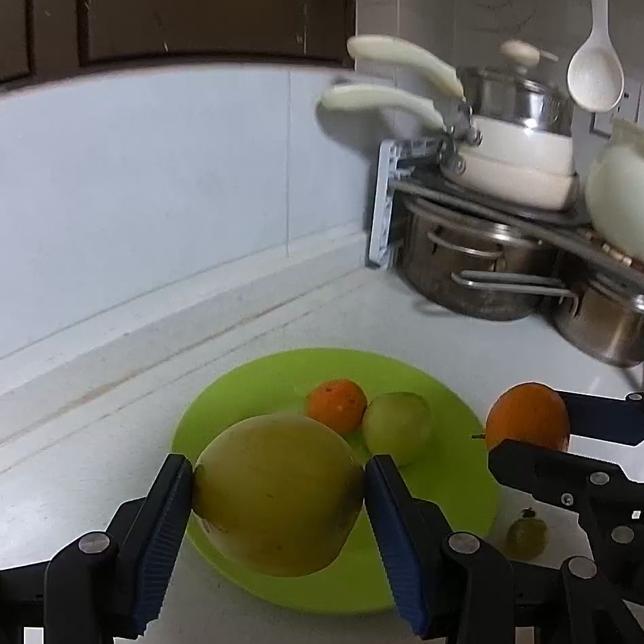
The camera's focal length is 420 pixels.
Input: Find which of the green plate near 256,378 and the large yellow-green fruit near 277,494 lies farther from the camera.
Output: The green plate.
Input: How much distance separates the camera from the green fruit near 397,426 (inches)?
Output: Approximately 10.0 inches.
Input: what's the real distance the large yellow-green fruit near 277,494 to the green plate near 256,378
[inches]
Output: Approximately 9.2 inches.
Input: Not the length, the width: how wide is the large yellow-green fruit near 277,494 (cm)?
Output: Approximately 4.5 centimetres.
